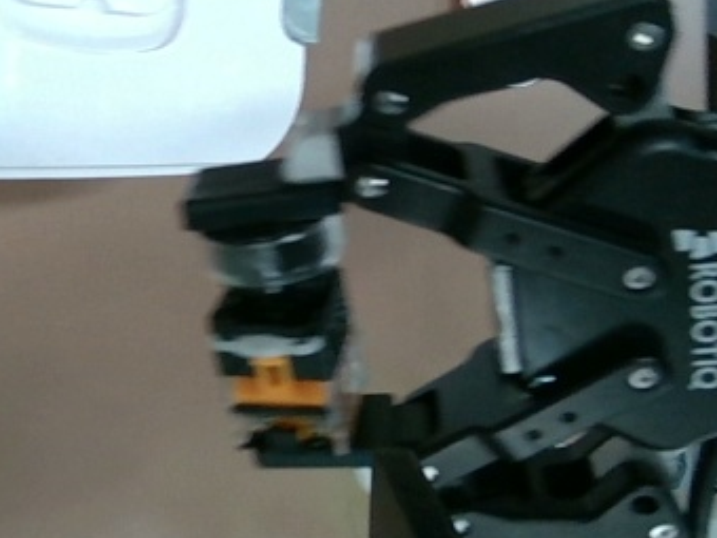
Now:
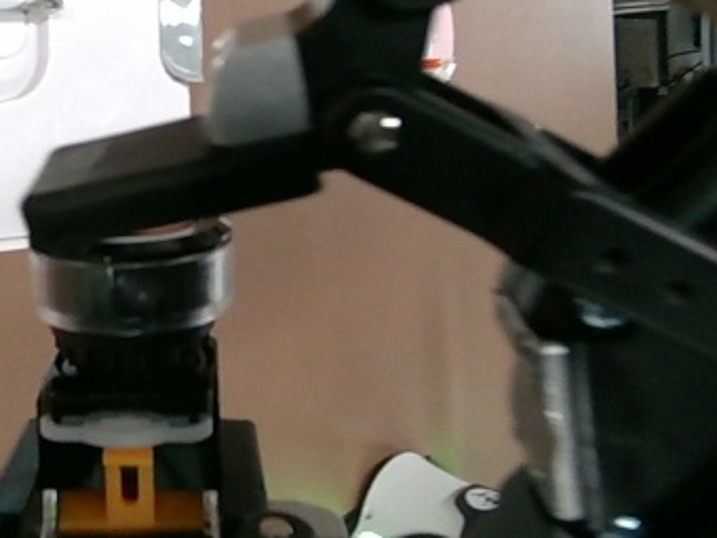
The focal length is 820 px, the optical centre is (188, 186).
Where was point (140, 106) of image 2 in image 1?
[260, 60]
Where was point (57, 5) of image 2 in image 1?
out of view
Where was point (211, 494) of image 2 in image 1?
moved
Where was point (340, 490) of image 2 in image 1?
hidden
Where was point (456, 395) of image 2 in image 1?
hidden
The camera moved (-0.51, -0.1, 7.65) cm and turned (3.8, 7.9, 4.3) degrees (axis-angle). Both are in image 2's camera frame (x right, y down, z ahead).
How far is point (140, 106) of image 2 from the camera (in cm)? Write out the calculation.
Match in image 1: (260, 60)
Lens distortion: small
Corrected for the turn = (260, 60) rotated by (-3.8, -7.9, -4.3) degrees = (139, 115)
Parallax in y = 115 − 106 = 9 px, too small to triangulate
Depth by eye ≈ 46.9 cm
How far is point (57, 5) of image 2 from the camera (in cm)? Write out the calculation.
Match in image 1: out of view, so can't triangulate
Depth by eye ≈ 41.3 cm
